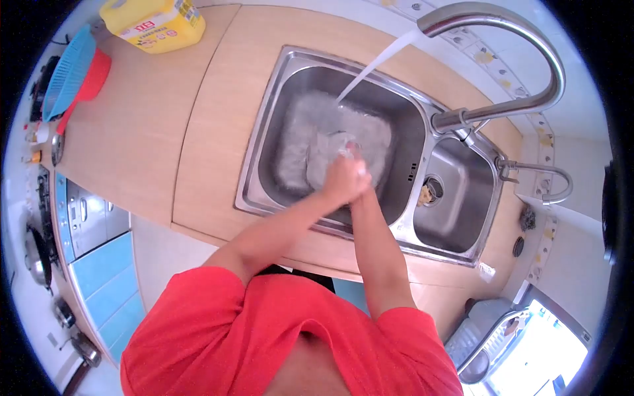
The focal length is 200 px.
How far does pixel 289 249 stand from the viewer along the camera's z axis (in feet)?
1.23

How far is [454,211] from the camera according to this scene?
565 millimetres

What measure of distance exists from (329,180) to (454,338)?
0.67 meters

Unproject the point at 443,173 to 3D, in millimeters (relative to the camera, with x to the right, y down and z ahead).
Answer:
(474, -130, 592)

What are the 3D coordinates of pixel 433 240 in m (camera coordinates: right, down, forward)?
(0.406, 0.098, 0.568)

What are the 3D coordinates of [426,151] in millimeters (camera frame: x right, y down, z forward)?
(274, -139, 403)

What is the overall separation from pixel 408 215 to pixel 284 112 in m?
0.41

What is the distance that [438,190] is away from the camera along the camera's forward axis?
23.68 inches

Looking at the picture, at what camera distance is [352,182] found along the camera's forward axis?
36.4 centimetres

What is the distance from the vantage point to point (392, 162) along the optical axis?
53.7 centimetres

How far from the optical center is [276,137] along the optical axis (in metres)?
0.51

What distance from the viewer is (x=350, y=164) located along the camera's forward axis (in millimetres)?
362

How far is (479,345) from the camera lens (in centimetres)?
32.4

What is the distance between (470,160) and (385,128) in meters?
0.34

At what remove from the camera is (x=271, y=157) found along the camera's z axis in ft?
1.69

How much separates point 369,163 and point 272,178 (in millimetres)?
279

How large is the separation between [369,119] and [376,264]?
1.330 feet
